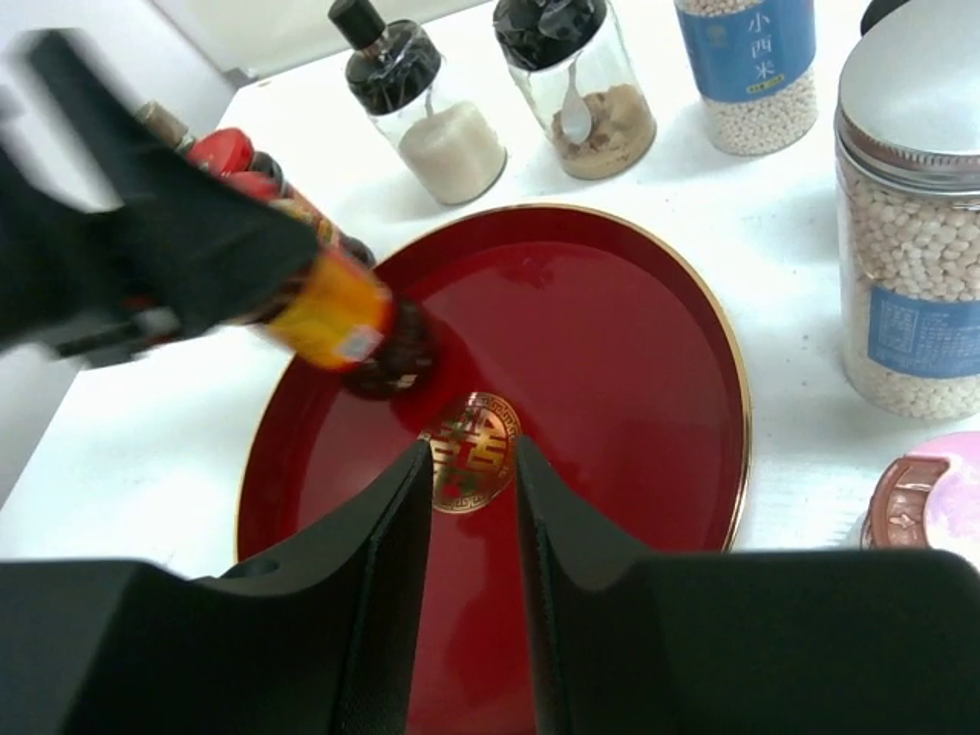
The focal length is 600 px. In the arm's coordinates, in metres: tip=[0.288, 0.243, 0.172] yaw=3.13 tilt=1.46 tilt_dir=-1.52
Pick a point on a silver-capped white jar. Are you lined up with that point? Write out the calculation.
Silver-capped white jar: pixel (910, 77)
Going straight down, the gripper lands at: (651, 579)
Gap right in the image ≈ 0.118 m
Gap up in the image ≈ 0.070 m
Image right, in the arm's axes = (cos(yaw), sin(yaw)) = (cos(3.13), sin(3.13)) = (-1.000, 0.012)
Image up, in the arm's axes = (-sin(yaw), cos(yaw)) = (-0.012, -1.000)
Move = gap right × image right + gap up × image up = 0.118 × (-1.000, 0.012) + 0.070 × (-0.012, -1.000) = (-0.119, -0.069) m
New position = tip + move = (0.288, 0.243) + (-0.119, -0.069) = (0.169, 0.174) m
Distance to move = √((-0.119)² + (-0.069)²) = 0.138 m
Lined up (within 0.02 m)? 0.138 ≥ 0.02, so no
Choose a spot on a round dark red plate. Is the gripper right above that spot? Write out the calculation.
Round dark red plate: pixel (590, 345)
Going straight down, the gripper lands at: (651, 579)
Gap right in the image ≈ -0.012 m
Gap up in the image ≈ 0.125 m
Image right, in the arm's axes = (cos(yaw), sin(yaw)) = (cos(3.13), sin(3.13)) = (-1.000, 0.012)
Image up, in the arm's axes = (-sin(yaw), cos(yaw)) = (-0.012, -1.000)
Move = gap right × image right + gap up × image up = -0.012 × (-1.000, 0.012) + 0.125 × (-0.012, -1.000) = (0.011, -0.125) m
New position = tip + move = (0.288, 0.243) + (0.011, -0.125) = (0.299, 0.118) m
Distance to move = √(0.011² + (-0.125)²) = 0.125 m
Lined up (within 0.02 m)? 0.125 ≥ 0.02, so no
